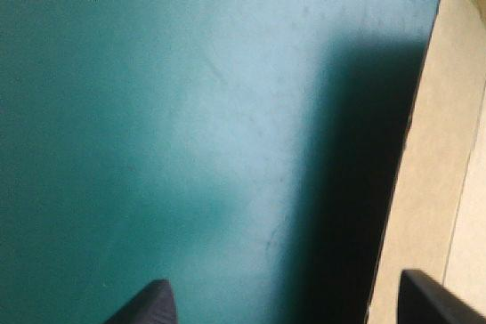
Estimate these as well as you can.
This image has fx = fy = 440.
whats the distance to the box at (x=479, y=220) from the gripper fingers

I estimate 204 mm.

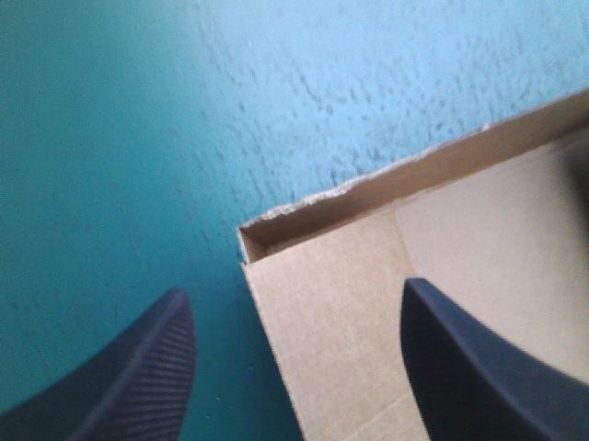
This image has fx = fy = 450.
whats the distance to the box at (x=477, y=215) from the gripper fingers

I estimate 242 mm.

